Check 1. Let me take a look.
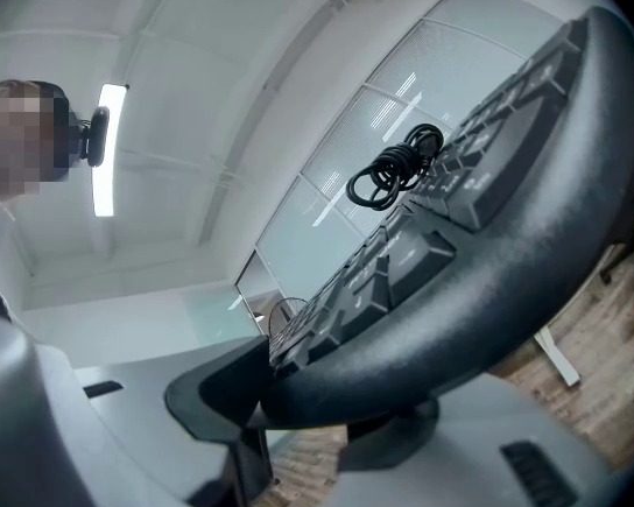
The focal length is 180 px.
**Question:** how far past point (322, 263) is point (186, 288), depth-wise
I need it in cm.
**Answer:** 47 cm.

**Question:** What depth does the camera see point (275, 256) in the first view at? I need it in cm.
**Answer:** 196 cm.

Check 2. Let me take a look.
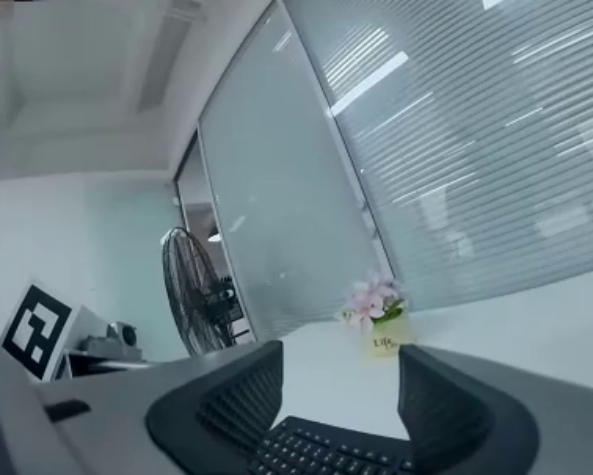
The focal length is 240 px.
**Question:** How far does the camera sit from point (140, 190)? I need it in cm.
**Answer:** Roughly 213 cm.

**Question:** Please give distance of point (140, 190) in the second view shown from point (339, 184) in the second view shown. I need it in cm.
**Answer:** Estimated: 215 cm.

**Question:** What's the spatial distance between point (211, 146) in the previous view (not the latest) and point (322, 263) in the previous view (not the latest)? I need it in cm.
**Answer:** ~194 cm

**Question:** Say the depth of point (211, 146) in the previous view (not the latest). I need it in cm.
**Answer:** About 174 cm.

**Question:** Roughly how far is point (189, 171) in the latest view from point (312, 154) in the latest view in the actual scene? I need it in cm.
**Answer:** My estimate is 164 cm.

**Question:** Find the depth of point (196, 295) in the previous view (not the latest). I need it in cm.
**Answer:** Looks like 211 cm.

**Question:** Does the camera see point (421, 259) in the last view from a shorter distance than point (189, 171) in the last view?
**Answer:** yes

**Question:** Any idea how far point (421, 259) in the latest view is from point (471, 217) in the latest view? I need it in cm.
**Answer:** About 19 cm apart.

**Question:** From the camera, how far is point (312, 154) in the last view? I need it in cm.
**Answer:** Looks like 86 cm.

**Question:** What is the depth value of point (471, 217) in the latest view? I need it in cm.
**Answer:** The depth is 50 cm.

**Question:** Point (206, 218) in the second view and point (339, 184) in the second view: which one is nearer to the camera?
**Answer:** Point (339, 184) in the second view is the nearer one.

